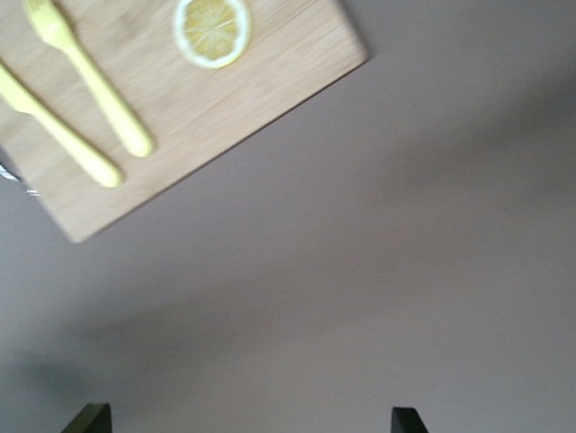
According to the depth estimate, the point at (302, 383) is 502 mm from the camera.
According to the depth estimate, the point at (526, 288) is 409 mm from the camera.
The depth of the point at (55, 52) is 401 mm.
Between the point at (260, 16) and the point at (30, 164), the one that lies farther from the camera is the point at (30, 164).
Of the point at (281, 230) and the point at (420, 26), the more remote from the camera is the point at (281, 230).
